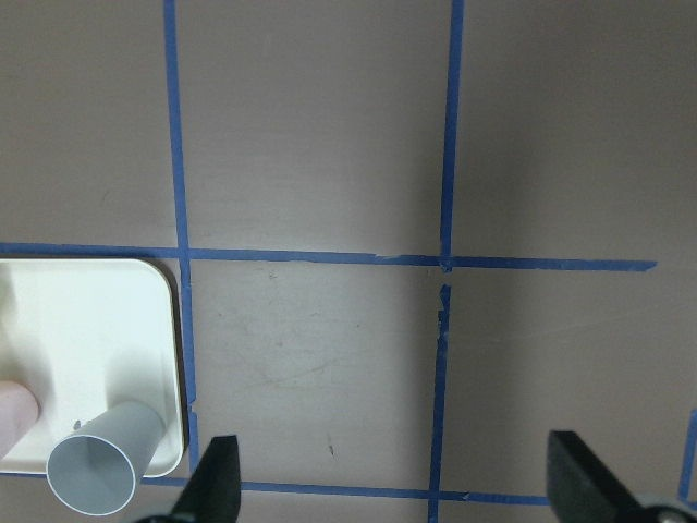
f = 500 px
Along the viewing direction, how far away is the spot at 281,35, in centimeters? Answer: 42.6 centimetres.
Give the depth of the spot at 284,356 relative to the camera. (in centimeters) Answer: 48.4 centimetres.
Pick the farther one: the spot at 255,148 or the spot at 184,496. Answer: The spot at 255,148.
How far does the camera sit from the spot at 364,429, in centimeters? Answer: 49.6 centimetres.
